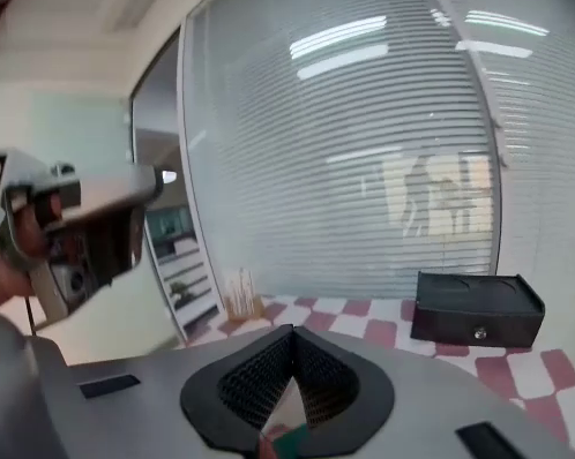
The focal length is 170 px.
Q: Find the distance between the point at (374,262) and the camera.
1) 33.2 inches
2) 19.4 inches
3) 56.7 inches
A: 2
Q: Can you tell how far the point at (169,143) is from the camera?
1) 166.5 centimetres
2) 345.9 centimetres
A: 1
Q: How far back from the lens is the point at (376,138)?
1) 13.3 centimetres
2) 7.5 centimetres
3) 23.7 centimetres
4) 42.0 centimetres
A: 4
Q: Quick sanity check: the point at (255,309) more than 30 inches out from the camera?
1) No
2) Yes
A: 1
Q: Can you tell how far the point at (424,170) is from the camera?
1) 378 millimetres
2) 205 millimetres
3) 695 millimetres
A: 1
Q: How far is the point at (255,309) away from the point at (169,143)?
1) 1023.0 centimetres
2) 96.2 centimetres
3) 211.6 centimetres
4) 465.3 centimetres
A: 3
